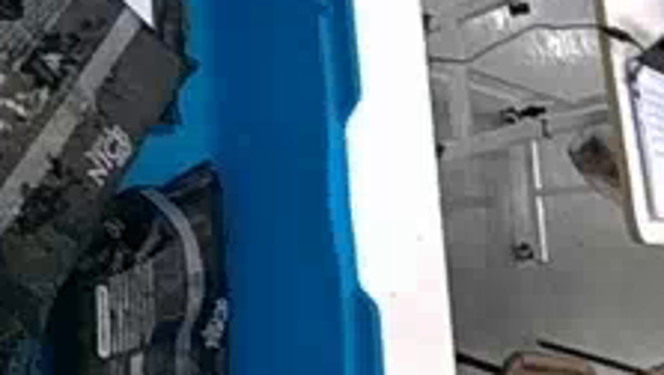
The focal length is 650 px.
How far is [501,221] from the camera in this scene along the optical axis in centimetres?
219.7

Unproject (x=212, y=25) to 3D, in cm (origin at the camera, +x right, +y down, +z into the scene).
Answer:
(-6.2, -8.3, 32.5)

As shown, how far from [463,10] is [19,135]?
1204 mm

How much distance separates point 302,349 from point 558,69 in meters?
2.742

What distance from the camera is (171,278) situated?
25.7 centimetres

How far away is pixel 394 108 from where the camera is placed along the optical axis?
450 millimetres

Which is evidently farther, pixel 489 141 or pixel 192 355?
pixel 489 141

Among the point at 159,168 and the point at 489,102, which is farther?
the point at 489,102

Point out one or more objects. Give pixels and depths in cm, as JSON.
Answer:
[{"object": "slanted top packet", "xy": [40, 114], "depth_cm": 19.6}]

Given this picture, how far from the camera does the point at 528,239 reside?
7.618 feet

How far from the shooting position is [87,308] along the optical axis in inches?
8.82

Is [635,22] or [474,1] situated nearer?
[635,22]

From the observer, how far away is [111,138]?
0.703 feet

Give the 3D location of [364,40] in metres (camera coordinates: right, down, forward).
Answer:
(0.020, -0.099, 0.435)

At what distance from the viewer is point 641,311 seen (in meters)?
3.139

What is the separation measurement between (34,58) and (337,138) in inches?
5.26

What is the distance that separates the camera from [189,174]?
11.79 inches

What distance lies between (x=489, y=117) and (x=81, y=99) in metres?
2.167
